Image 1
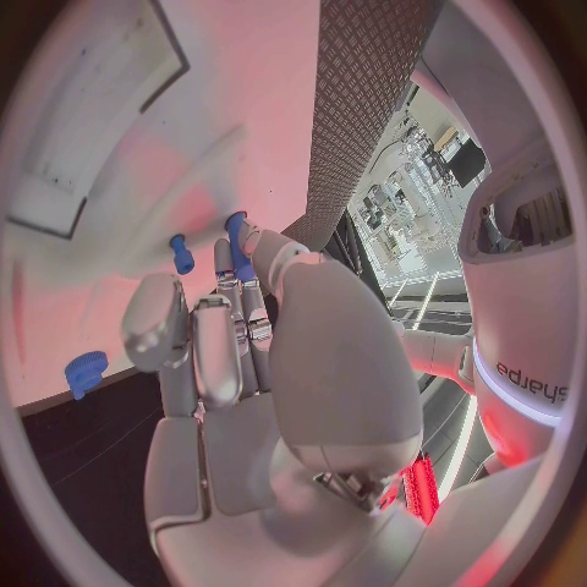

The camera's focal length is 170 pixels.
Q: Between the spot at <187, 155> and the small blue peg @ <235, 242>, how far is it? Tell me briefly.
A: Estimated: 6.8 cm.
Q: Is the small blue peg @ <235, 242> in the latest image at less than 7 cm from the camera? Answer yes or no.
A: No
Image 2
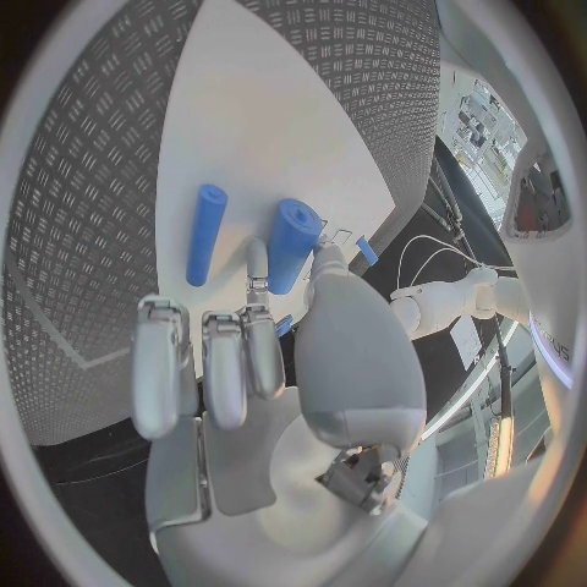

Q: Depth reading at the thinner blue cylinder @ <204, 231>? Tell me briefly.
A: It's 7.2 cm away.
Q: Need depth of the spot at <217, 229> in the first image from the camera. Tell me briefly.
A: The depth is 12.7 cm.
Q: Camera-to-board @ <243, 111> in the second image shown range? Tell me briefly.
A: Depth: 5.4 cm.
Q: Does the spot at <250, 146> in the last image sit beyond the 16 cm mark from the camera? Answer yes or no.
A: No
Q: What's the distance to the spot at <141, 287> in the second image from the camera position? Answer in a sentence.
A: The camera is 8.5 cm from the spot at <141, 287> in the second image.
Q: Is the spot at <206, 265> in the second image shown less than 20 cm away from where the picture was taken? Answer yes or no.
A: Yes
